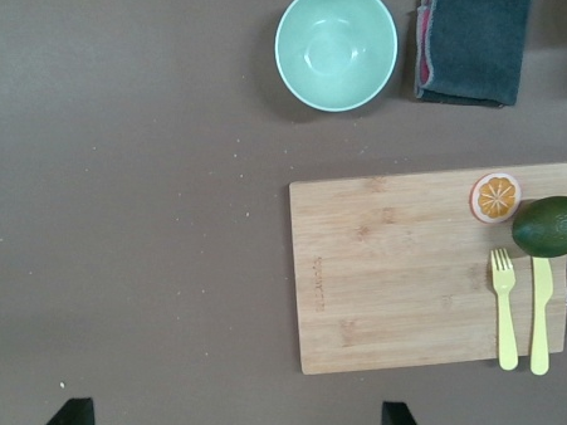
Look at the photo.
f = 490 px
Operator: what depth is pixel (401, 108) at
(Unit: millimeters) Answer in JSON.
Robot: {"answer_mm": 547}
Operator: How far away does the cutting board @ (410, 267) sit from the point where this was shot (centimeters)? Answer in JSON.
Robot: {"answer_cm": 56.9}
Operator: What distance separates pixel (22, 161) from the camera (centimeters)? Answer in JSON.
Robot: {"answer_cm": 54.1}
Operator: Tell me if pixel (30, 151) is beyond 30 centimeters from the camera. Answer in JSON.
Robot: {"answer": true}
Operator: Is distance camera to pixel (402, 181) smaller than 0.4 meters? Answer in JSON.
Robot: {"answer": false}
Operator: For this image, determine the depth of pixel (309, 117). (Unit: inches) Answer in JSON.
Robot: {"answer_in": 21.4}
